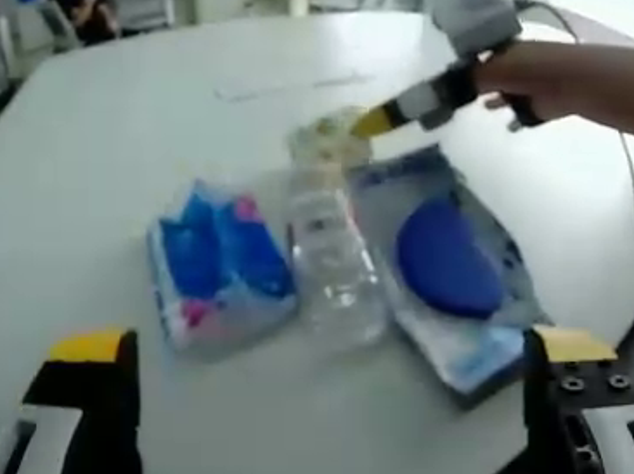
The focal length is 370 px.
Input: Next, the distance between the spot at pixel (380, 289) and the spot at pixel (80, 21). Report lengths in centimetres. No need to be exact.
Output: 242
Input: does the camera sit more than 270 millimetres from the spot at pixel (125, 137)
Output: yes
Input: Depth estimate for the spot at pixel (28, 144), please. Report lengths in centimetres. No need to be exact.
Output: 43
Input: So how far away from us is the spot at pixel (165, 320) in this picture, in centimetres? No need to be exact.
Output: 25
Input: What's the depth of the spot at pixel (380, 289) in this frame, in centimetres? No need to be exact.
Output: 25
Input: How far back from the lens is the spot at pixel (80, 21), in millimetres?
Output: 1617
